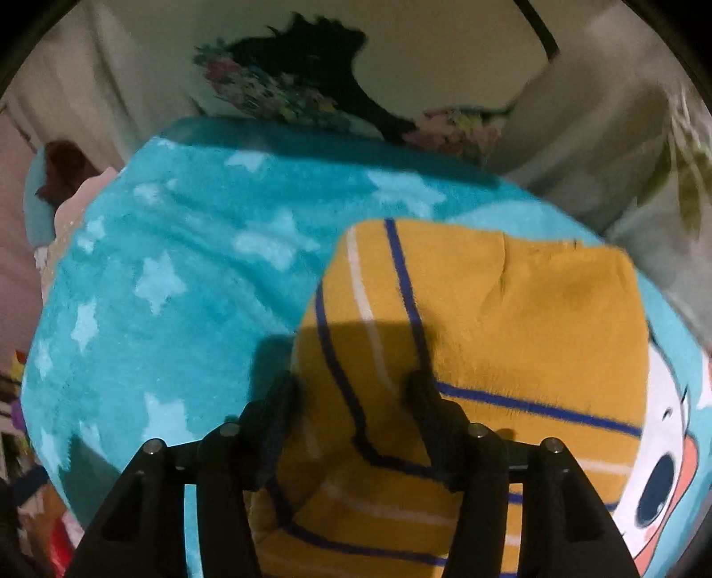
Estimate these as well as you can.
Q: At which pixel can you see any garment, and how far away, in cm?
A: column 512, row 320, 11 cm
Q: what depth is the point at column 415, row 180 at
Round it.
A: approx. 19 cm
